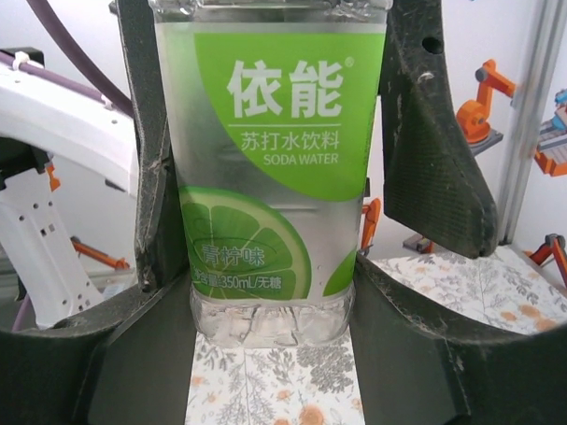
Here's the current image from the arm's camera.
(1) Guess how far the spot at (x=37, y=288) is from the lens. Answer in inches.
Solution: It's about 15.8 in away.
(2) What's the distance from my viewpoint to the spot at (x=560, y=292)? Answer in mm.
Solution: Depth: 642 mm.
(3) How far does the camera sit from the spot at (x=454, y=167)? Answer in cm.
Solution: The depth is 10.7 cm.
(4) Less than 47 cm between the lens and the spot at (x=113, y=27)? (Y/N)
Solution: N.
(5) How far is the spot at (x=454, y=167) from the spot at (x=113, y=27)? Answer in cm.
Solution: Around 64.6 cm.
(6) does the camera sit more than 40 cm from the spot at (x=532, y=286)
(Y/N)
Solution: Y.
